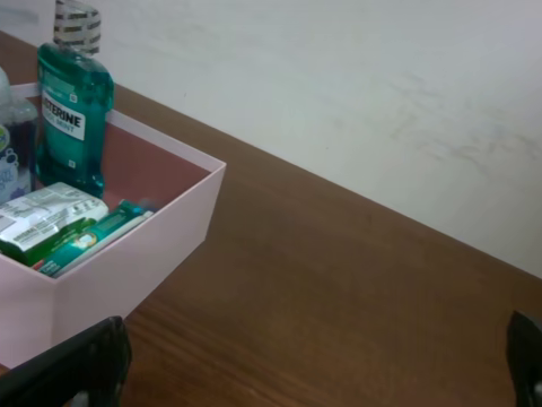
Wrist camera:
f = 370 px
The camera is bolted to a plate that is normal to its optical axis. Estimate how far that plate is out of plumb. 29°
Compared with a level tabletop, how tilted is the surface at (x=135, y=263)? 90°
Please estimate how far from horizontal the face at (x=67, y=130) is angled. 87°
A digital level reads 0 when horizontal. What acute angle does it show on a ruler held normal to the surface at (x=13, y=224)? 86°
